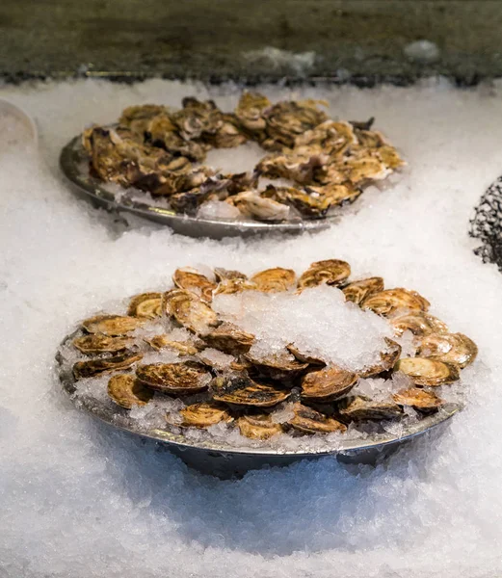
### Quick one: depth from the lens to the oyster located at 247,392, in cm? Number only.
110.5

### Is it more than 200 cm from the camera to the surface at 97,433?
no

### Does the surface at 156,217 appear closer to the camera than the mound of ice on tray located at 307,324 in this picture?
no

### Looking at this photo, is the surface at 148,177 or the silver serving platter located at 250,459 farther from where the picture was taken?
surface at 148,177

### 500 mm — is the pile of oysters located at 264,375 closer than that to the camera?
no

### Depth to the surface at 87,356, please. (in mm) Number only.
1193

